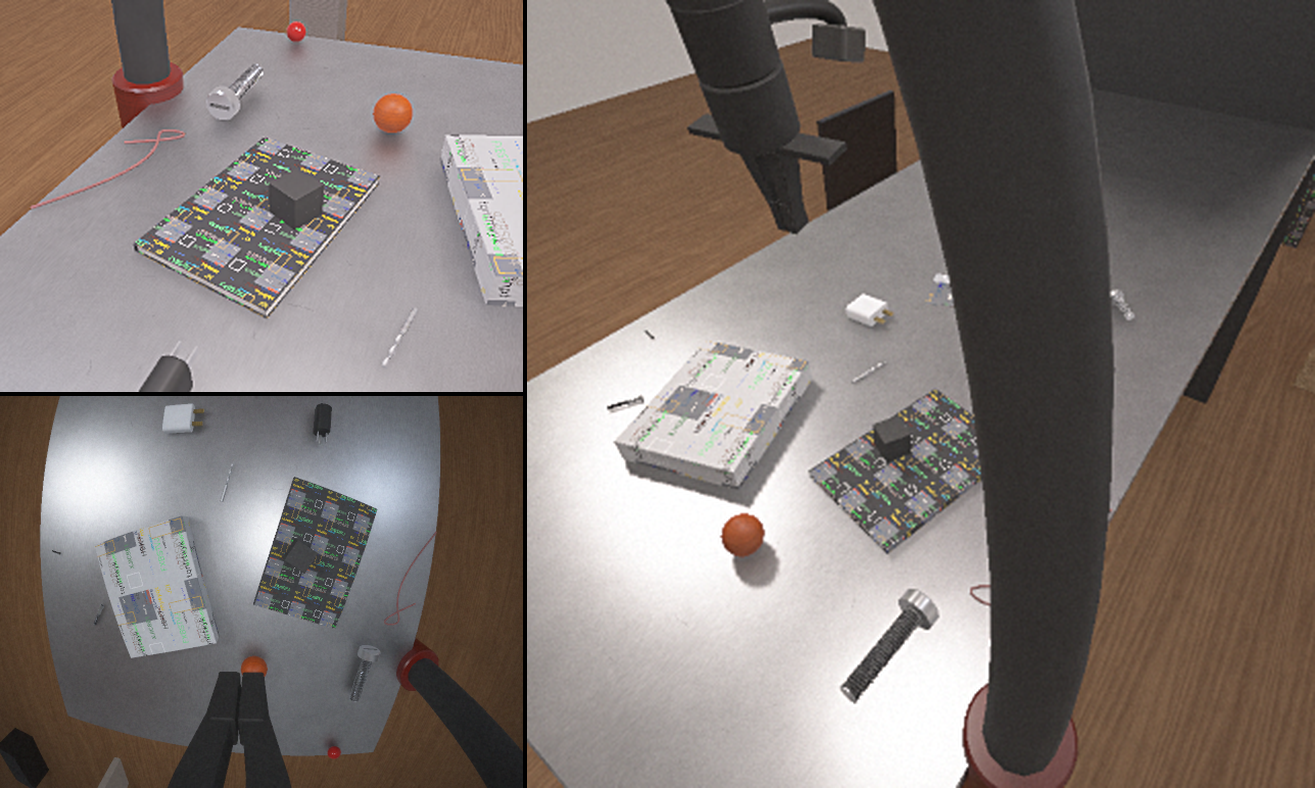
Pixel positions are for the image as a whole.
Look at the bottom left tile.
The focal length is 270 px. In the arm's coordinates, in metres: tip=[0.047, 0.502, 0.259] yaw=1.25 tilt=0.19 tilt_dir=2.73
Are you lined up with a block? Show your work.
Block: pixel (300, 555)
Going straight down, the gripper lands at: (254, 576)
Gap right in the picture ≈ 0.063 m
Gap up in the picture ≈ 0.037 m
Picture right, in the arm's axes = (cos(yaw), sin(yaw)) = (cos(1.25), sin(1.25)) = (0.315, 0.949)
Picture up, in the arm's axes = (-sin(yaw), cos(yaw)) = (-0.949, 0.315)
Move = gap right × picture right + gap up × picture up = 0.063 × (0.315, 0.949) + 0.037 × (-0.949, 0.315) = (-0.015, 0.071) m
Target = tip + move = (0.047, 0.502) + (-0.015, 0.071) = (0.032, 0.573) m
Length of the move = √((-0.015)² + 0.071²) = 0.073 m
Lined up (within 0.02 m)? 0.073 ≥ 0.02, so no
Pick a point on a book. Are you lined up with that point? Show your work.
Book: pixel (335, 564)
Going straight down, the gripper lands at: (254, 576)
Gap right in the picture ≈ 0.122 m
Gap up in the picture ≈ 0.023 m
Picture right, in the arm's axes = (cos(yaw), sin(yaw)) = (cos(1.25), sin(1.25)) = (0.315, 0.949)
Picture up, in the arm's axes = (-sin(yaw), cos(yaw)) = (-0.949, 0.315)
Move = gap right × picture right + gap up × picture up = 0.122 × (0.315, 0.949) + 0.023 × (-0.949, 0.315) = (0.017, 0.123) m
Target = tip + move = (0.047, 0.502) + (0.017, 0.123) = (0.064, 0.625) m
Length of the move = √(0.017² + 0.123²) = 0.124 m
Lined up (within 0.02 m)? 0.124 ≥ 0.02, so no
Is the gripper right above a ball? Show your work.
Ball: pixel (254, 664)
Going straight down, the gripper lands at: (254, 576)
Gap right in the picture ≈ 0.000 m
Gap up in the picture ≈ -0.130 m
Picture right, in the arm's axes = (cos(yaw), sin(yaw)) = (cos(1.25), sin(1.25)) = (0.315, 0.949)
Picture up, in the arm's axes = (-sin(yaw), cos(yaw)) = (-0.949, 0.315)
Move = gap right × picture right + gap up × picture up = 0.000 × (0.315, 0.949) + (-0.130) × (-0.949, 0.315) = (0.123, -0.041) m
Target = tip + move = (0.047, 0.502) + (0.123, -0.041) = (0.170, 0.461) m
Length of the move = √(0.123² + (-0.041)²) = 0.130 m
Lined up (within 0.02 m)? 0.130 ≥ 0.02, so no
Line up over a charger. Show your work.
Charger: pixel (322, 421)
Going straight down, the gripper lands at: (254, 576)
Gap right in the picture ≈ 0.097 m
Gap up in the picture ≈ 0.232 m
Picture right, in the arm's axes = (cos(yaw), sin(yaw)) = (cos(1.25), sin(1.25)) = (0.315, 0.949)
Picture up, in the arm's axes = (-sin(yaw), cos(yaw)) = (-0.949, 0.315)
Move = gap right × picture right + gap up × picture up = 0.097 × (0.315, 0.949) + 0.232 × (-0.949, 0.315) = (-0.190, 0.165) m
Target = tip + move = (0.047, 0.502) + (-0.190, 0.165) = (-0.143, 0.667) m
Length of the move = √((-0.190)² + 0.165²) = 0.252 m
Lined up to begin with (within 0.02 m)? 0.252 ≥ 0.02, so no
